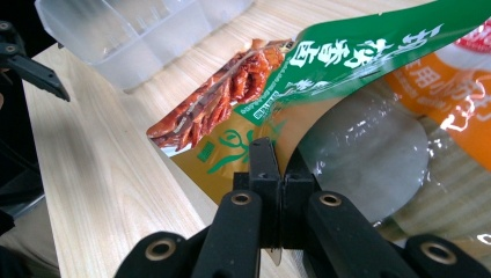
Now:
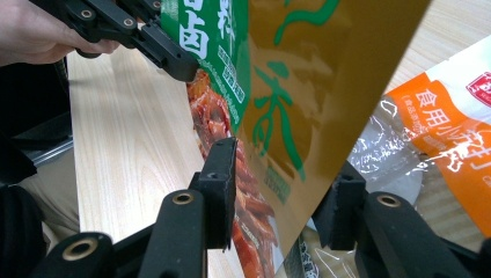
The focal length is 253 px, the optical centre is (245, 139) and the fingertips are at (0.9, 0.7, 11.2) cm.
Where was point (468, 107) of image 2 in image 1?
[456, 58]
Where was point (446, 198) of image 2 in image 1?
[459, 159]
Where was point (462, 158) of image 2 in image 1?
[466, 112]
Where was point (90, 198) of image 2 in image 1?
[70, 243]
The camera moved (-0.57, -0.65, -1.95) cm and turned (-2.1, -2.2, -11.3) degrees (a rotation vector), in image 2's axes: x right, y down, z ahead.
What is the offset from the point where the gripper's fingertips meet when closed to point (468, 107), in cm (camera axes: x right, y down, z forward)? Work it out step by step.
In image 1: (456, 58)
Lens distortion: small
Without the rotation = (456, 58) rotated by (2.1, 2.2, 11.3) degrees = (489, 91)
Disparity in x = 489 − 468 = 21 px
Pixels from centre = 489 − 245 = 244 px
Depth = (focal length × move right − pixels from centre × move ahead) ÷ disparity = (253 × (-0.57) − 244 × (-1.95)) ÷ 21 = (-144.21 − (-475.8)) ÷ 21 = 331.59 ÷ 21 = 15.8 cm
Right of the camera ≈ 14.1 cm
Down from the camera ≈ -2.0 cm
From the fingertips = (right, down, depth) − fingertips = (14.1, -2.0, 15.8) − (0.9, 0.7, 11.2) = (13.2, -2.7, 4.6) cm
Would the fingertips close on that exact spot? no
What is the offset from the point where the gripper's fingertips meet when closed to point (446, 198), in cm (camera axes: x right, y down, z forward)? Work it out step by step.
In image 1: (459, 159)
Lens distortion: small
Without the rotation = (459, 159) rotated by (2.1, 2.2, 11.3) degrees = (467, 194)
Disparity in x = 467 − 446 = 21 px
Pixels from centre = 467 − 245 = 222 px
Depth = (focal length × move right − pixels from centre × move ahead) ÷ disparity = (253 × (-0.57) − 222 × (-1.95)) ÷ 21 = (-144.21 − (-432.9)) ÷ 21 = 288.69 ÷ 21 = 13.7 cm
Right of the camera ≈ 11.0 cm
Down from the camera ≈ 3.3 cm
From the fingertips = (right, down, depth) − fingertips = (11.0, 3.3, 13.7) − (0.9, 0.7, 11.2) = (10.1, 2.6, 2.5) cm
Would the fingertips close on that exact spot? no
